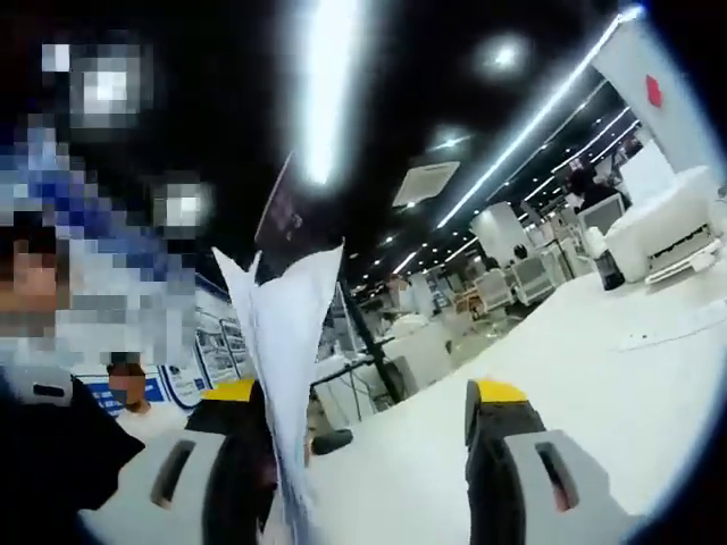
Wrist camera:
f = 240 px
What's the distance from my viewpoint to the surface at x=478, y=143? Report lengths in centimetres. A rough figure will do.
299

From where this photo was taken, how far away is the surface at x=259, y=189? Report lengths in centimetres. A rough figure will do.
250

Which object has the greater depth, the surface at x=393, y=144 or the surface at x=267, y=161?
surface at x=393, y=144

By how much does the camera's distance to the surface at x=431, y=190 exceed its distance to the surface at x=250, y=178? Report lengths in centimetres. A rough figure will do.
121

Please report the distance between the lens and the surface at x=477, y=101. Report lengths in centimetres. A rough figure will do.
217

